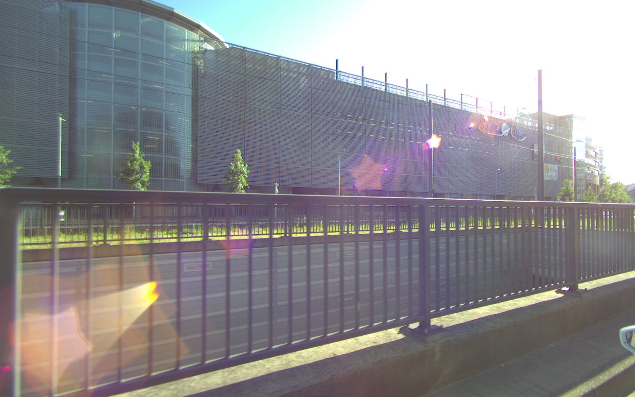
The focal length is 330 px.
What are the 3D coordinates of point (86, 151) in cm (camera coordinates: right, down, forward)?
(-2639, -538, 3682)

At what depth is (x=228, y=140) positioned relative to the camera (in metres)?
44.8

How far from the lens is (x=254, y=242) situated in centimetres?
995

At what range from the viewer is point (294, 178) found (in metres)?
49.9

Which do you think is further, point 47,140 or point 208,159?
point 208,159

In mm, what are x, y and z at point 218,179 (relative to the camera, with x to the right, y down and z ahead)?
(-13673, -2771, 44046)

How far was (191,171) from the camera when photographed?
42908mm

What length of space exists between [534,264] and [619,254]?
83.3 inches

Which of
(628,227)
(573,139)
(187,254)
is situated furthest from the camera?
(573,139)

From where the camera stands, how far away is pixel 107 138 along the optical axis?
37252 millimetres

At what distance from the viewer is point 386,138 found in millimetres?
70931

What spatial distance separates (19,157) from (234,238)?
125 feet

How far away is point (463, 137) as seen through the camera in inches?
2756

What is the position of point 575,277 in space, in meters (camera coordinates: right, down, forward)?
(3.08, 0.89, 3.92)

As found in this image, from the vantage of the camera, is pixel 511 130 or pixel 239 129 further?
pixel 511 130

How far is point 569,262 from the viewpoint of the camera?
384 cm

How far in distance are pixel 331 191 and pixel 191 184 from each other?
22551 millimetres

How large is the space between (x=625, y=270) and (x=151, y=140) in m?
43.2

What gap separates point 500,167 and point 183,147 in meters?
70.7

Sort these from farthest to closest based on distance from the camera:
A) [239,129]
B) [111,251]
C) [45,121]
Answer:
[239,129]
[45,121]
[111,251]

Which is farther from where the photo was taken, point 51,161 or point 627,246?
point 51,161

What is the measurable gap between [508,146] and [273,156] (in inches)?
2393

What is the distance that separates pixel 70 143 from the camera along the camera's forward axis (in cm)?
3649
